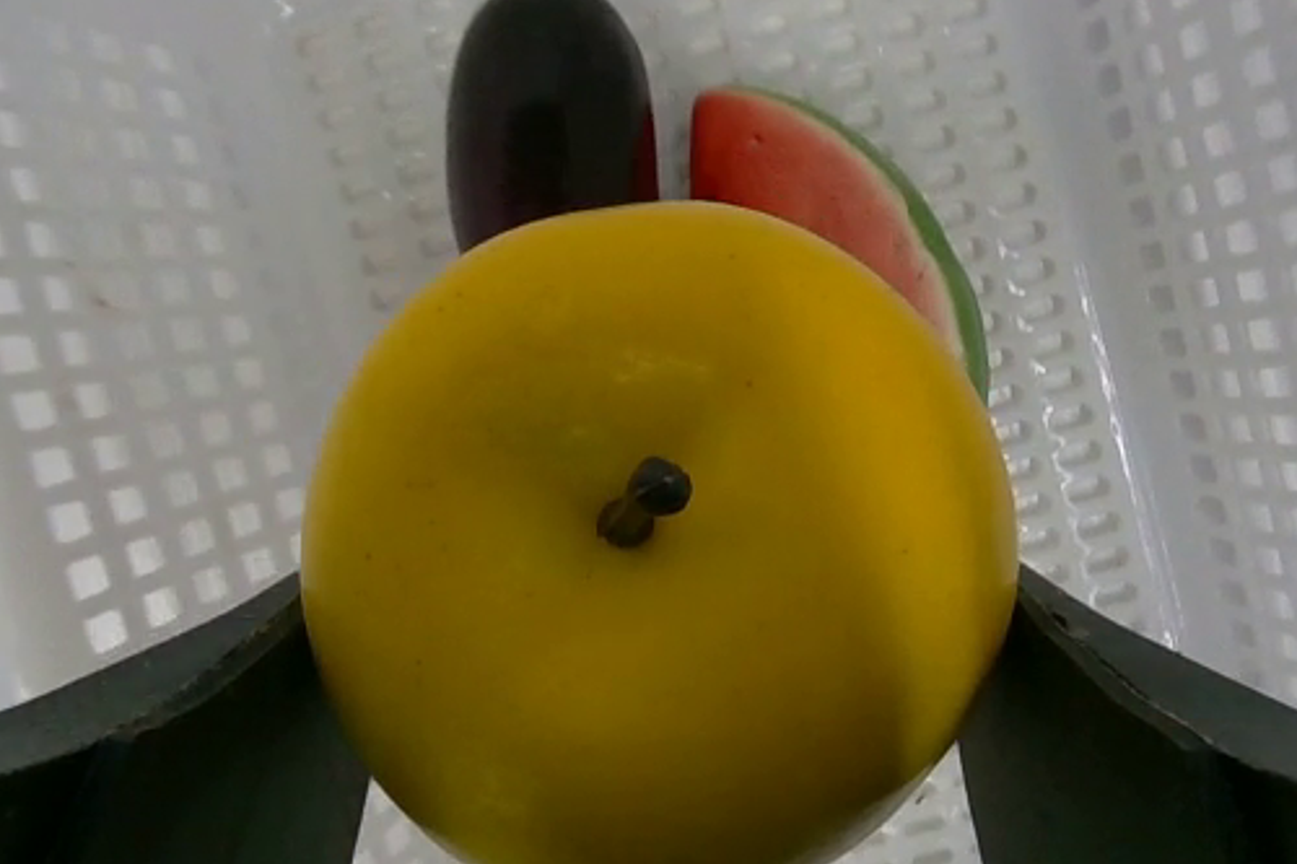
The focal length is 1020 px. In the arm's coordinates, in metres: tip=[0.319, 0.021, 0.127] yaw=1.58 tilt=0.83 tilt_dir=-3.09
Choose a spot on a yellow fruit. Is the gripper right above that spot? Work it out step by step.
Yellow fruit: at (670, 720)
Going straight down, the gripper lands at: (669, 553)
Gap right in the picture: about 0.003 m
Gap up in the picture: about -0.005 m
Picture right, in the arm's axes = (cos(yaw), sin(yaw)) = (cos(1.58), sin(1.58)) = (-0.009, 1.000)
Picture up, in the arm's axes = (-sin(yaw), cos(yaw)) = (-1.000, -0.009)
Move = gap right * picture right + gap up * picture up = 0.003 * (-0.009, 1.000) + (-0.005) * (-1.000, -0.009) = (0.005, 0.003) m
Target = tip + move = (0.319, 0.021) + (0.005, 0.003) = (0.324, 0.024) m
Length of the move = sqrt(0.005^2 + 0.003^2) = 0.006 m
Lined up (within 0.02 m)? 0.006 < 0.02, so yes
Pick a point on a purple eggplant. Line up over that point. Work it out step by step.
Purple eggplant: at (548, 97)
Going straight down, the gripper lands at: (669, 553)
Gap right in the picture: about -0.029 m
Gap up in the picture: about 0.082 m
Picture right, in the arm's axes = (cos(yaw), sin(yaw)) = (cos(1.58), sin(1.58)) = (-0.009, 1.000)
Picture up, in the arm's axes = (-sin(yaw), cos(yaw)) = (-1.000, -0.009)
Move = gap right * picture right + gap up * picture up = -0.029 * (-0.009, 1.000) + 0.082 * (-1.000, -0.009) = (-0.082, -0.030) m
Target = tip + move = (0.319, 0.021) + (-0.082, -0.030) = (0.237, -0.009) m
Length of the move = sqrt((-0.082)^2 + (-0.030)^2) = 0.087 m
Lined up already (within 0.02 m)? 0.087 >= 0.02, so no
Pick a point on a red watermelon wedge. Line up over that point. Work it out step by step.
Red watermelon wedge: at (774, 154)
Going straight down, the gripper lands at: (669, 553)
Gap right in the picture: about 0.018 m
Gap up in the picture: about 0.076 m
Picture right, in the arm's axes = (cos(yaw), sin(yaw)) = (cos(1.58), sin(1.58)) = (-0.009, 1.000)
Picture up, in the arm's axes = (-sin(yaw), cos(yaw)) = (-1.000, -0.009)
Move = gap right * picture right + gap up * picture up = 0.018 * (-0.009, 1.000) + 0.076 * (-1.000, -0.009) = (-0.076, 0.017) m
Target = tip + move = (0.319, 0.021) + (-0.076, 0.017) = (0.243, 0.038) m
Length of the move = sqrt((-0.076)^2 + 0.017^2) = 0.078 m
Lined up already (within 0.02 m)? 0.078 >= 0.02, so no
